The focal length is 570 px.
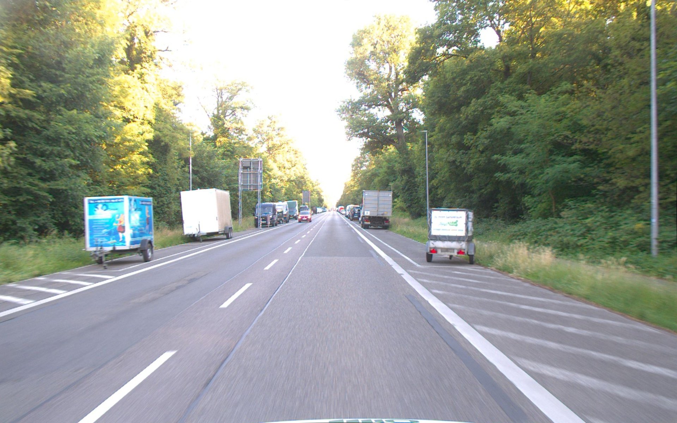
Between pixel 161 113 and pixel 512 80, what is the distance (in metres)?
28.4

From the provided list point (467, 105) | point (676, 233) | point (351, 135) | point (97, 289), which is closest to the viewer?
point (97, 289)

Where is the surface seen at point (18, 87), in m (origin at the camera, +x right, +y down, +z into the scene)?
(-15.00, -5.29, 26.21)

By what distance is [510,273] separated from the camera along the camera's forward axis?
48.8 ft

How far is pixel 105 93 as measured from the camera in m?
27.6

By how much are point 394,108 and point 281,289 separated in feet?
200

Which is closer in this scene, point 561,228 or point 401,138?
point 561,228

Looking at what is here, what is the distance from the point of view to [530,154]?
28670 millimetres

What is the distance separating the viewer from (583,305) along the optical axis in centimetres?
980

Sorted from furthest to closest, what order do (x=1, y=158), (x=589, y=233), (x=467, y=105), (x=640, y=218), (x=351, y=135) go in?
(x=351, y=135)
(x=467, y=105)
(x=1, y=158)
(x=589, y=233)
(x=640, y=218)

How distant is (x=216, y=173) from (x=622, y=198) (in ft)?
132

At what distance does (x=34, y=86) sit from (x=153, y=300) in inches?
811

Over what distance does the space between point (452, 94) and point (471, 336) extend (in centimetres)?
2923

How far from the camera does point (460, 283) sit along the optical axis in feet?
41.6

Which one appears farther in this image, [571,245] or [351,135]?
[351,135]

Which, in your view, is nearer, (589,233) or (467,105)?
(589,233)

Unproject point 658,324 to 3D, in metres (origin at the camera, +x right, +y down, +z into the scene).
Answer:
(4.52, 1.59, 8.20)

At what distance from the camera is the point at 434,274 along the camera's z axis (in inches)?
570

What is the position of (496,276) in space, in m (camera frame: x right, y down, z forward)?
(3.84, 1.63, 14.32)

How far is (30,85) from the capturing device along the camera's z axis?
2656cm

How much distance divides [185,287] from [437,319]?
5.97 meters

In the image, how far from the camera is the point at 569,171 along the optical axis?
26503mm

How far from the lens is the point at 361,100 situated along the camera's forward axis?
2845 inches
